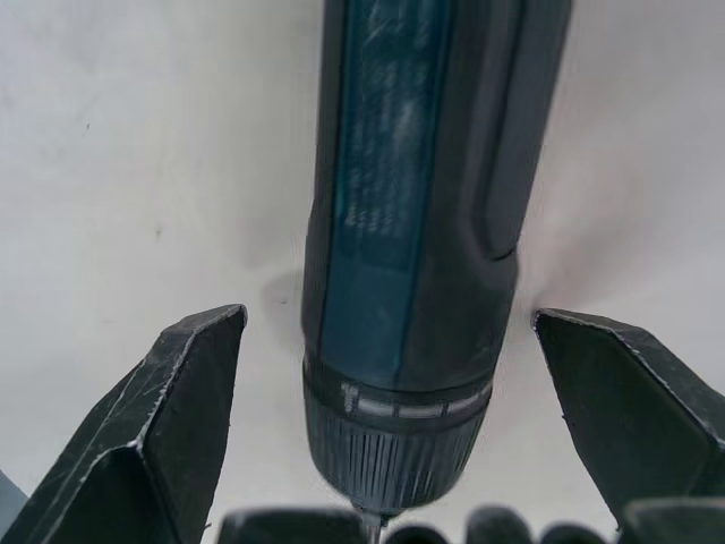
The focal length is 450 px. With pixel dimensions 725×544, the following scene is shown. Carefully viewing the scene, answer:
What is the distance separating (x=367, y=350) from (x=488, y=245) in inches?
1.04

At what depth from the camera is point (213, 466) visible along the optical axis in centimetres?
8.1

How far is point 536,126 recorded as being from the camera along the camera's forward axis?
6.9 centimetres

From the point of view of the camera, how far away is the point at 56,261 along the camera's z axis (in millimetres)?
108

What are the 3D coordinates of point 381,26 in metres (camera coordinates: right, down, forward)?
(0.002, -0.031, 0.058)

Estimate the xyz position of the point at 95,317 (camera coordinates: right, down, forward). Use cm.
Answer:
(-6.9, 1.3, 11.4)

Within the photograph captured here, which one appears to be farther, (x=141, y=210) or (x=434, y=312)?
(x=141, y=210)

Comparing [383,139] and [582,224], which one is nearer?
[383,139]

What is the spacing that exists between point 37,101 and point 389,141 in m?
0.08

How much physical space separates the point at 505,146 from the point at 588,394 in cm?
5.0

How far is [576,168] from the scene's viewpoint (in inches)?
3.37

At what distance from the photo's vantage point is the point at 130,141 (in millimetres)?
94

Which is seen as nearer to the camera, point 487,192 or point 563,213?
point 487,192

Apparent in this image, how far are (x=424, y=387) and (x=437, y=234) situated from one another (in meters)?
0.03

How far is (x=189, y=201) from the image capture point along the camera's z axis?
98mm

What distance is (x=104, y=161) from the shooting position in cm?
9.6

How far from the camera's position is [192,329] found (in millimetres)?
78

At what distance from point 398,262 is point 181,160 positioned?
0.06 m

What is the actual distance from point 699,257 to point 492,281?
0.05 metres

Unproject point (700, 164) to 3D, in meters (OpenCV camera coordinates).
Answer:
(0.062, -0.019, 0.082)

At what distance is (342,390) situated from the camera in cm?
8.0
